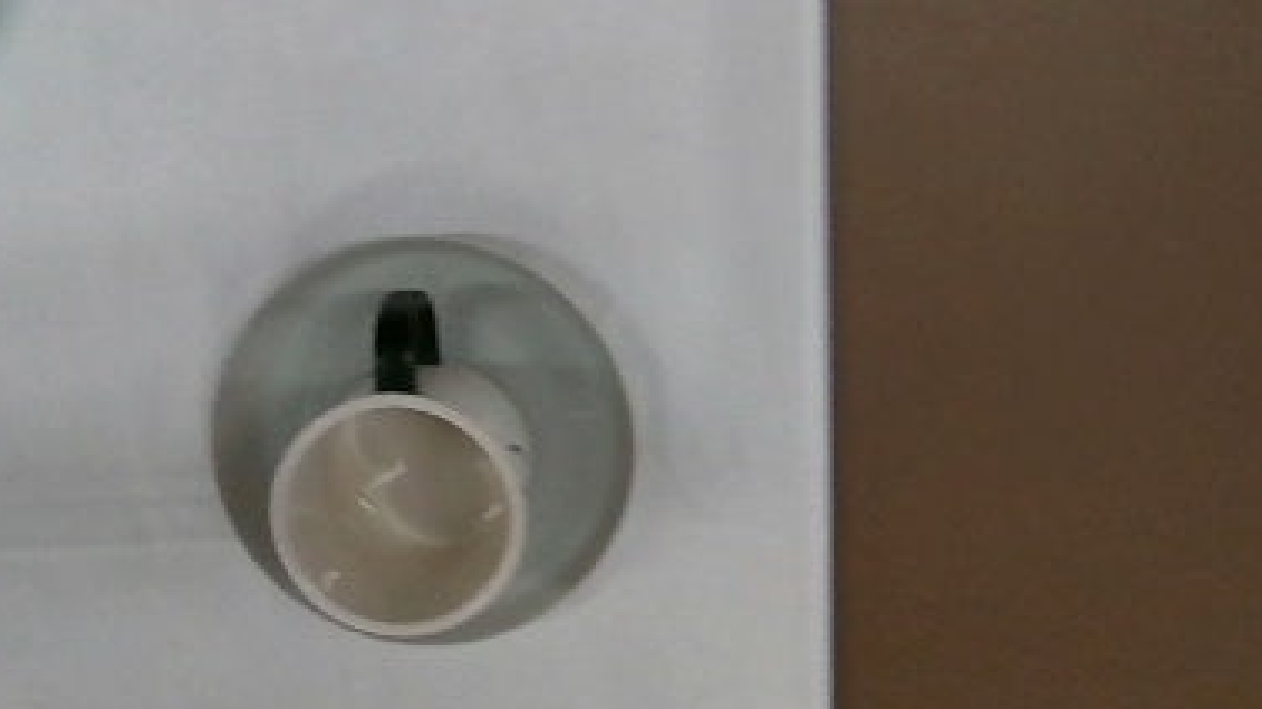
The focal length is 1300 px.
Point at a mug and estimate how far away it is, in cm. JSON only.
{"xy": [413, 510], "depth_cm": 58.0}
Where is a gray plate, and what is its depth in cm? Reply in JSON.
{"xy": [577, 406], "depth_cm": 57.2}
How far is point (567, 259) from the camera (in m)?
0.565
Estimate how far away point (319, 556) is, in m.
0.526
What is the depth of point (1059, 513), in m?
0.598
